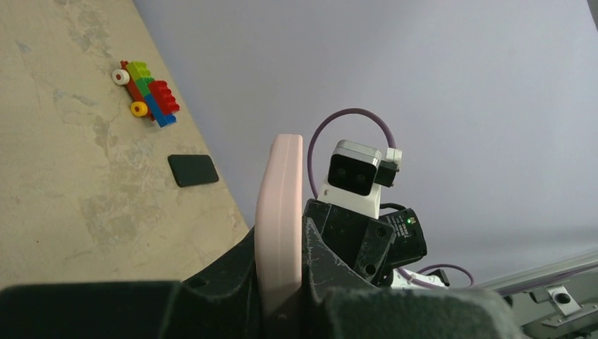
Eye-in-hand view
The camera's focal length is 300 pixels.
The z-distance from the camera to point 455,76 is 67 centimetres.
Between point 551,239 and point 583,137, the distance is 24 centimetres.
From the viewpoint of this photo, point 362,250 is 25 centimetres away.
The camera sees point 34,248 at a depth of 34 centimetres.
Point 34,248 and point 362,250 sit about 36 centimetres from each other.
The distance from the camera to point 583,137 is 65 centimetres.
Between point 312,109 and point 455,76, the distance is 33 centimetres.
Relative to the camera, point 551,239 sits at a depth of 71 centimetres.
